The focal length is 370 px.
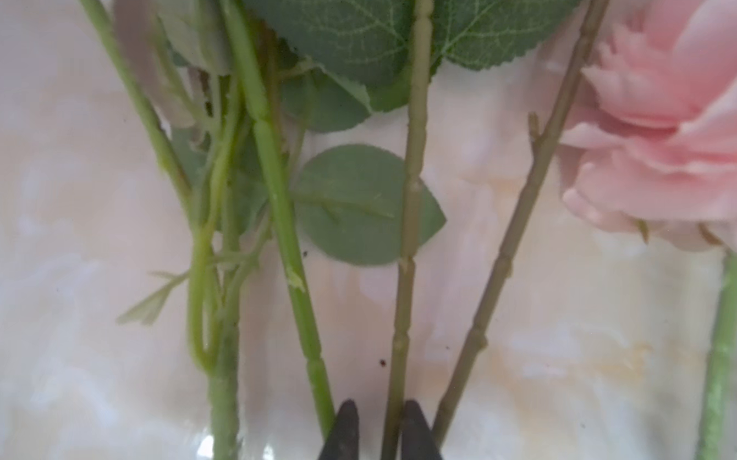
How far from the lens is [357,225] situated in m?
0.101

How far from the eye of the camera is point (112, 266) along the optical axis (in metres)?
0.107

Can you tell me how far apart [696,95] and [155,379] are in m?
0.141

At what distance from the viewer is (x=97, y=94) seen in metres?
0.105

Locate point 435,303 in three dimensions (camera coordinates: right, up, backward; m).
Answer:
(0.019, -0.019, -0.106)

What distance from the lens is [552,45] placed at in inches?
4.03

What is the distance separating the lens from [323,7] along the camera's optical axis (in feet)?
0.266

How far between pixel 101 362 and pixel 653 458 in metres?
0.159

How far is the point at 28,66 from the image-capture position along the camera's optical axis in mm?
105

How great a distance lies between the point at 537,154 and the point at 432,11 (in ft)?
0.150

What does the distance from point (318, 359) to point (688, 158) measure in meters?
0.087

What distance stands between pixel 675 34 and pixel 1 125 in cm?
16.5

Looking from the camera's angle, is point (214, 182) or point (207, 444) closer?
point (214, 182)

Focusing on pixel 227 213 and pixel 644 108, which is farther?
pixel 227 213

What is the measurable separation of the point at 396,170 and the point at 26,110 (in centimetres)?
10.6

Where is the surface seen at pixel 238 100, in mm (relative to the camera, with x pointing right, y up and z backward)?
(-30, 29, -86)

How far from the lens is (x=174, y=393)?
0.109 meters

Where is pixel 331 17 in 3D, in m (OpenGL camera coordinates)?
(-0.008, 0.045, -0.082)

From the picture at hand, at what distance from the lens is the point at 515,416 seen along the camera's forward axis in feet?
0.352

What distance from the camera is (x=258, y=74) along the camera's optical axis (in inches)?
3.26

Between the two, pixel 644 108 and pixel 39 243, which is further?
pixel 39 243
